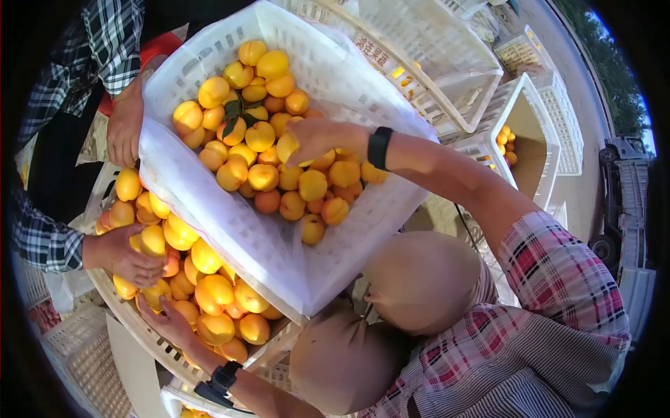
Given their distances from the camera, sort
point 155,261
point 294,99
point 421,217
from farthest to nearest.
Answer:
1. point 421,217
2. point 294,99
3. point 155,261

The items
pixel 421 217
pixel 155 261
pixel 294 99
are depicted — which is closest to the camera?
pixel 155 261

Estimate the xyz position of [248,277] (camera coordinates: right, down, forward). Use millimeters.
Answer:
(-126, 90, 281)

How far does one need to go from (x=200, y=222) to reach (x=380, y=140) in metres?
0.272

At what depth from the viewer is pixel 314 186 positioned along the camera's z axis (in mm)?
467

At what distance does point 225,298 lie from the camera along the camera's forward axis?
0.320 meters

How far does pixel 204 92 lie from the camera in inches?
13.13

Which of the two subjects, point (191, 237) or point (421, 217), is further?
point (421, 217)

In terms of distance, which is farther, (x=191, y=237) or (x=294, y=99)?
(x=294, y=99)

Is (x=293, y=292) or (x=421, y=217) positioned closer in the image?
(x=293, y=292)

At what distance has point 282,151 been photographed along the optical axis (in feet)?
1.256

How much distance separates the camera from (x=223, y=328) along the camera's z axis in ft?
1.035

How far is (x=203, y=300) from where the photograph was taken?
0.298 m

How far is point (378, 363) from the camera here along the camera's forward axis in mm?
200

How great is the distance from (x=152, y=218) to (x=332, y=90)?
0.454 meters

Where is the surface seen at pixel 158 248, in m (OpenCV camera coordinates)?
(-0.310, 0.058, 0.276)

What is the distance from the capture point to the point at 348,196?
0.552 metres

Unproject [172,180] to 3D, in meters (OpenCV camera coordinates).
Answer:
(-0.240, -0.051, 0.244)

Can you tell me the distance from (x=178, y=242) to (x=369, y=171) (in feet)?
1.382

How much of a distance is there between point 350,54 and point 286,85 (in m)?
0.223

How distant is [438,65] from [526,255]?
70.2cm

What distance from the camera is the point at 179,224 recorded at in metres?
0.285

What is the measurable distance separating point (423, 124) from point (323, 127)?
0.164 m
